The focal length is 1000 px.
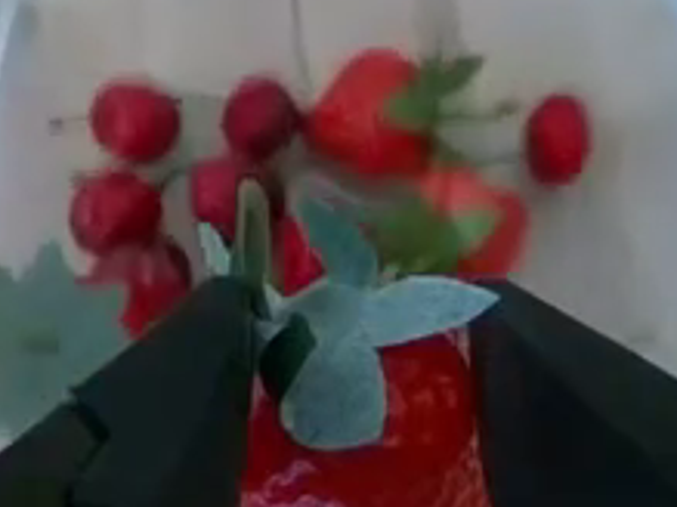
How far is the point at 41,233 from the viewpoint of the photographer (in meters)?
0.27

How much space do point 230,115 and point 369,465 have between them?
6.82 inches

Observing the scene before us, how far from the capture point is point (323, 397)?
0.315ft

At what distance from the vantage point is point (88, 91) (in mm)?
284

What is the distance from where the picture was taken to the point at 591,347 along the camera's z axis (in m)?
0.09

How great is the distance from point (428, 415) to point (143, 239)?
0.15m

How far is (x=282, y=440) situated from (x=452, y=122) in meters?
0.19

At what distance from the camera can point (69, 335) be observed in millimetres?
214

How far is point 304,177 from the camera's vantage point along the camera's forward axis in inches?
10.14

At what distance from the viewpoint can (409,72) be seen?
0.25m

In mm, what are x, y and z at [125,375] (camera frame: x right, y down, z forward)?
(-17, 10, 80)

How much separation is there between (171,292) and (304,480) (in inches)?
5.16

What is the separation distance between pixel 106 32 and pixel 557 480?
0.787 feet

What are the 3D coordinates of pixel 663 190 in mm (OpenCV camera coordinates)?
(84, -17, 267)

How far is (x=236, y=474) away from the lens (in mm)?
92

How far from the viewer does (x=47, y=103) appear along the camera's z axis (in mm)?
283

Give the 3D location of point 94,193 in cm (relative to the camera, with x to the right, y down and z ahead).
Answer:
(-5.9, -1.5, 23.6)

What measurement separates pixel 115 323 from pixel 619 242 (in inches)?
5.13
